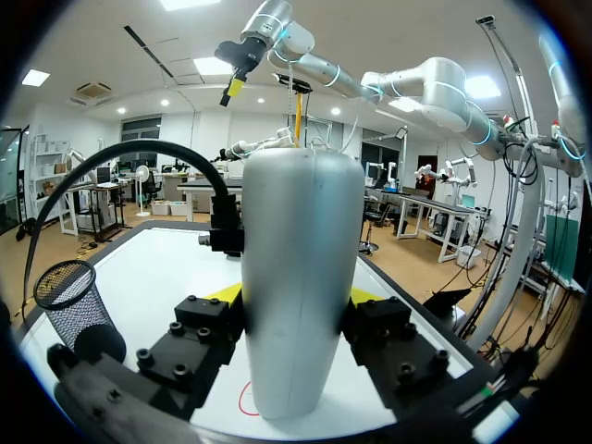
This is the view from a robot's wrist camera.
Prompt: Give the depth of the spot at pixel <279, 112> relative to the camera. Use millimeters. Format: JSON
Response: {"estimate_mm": 4691}

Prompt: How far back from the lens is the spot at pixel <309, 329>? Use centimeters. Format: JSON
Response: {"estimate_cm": 7}

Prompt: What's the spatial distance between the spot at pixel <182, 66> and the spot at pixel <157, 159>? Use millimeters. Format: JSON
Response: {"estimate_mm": 3022}

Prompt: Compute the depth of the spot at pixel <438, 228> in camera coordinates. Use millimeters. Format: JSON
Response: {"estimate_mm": 3003}

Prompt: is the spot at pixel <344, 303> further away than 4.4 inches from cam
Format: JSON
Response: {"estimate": false}

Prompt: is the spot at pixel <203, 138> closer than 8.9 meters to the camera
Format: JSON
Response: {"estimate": true}

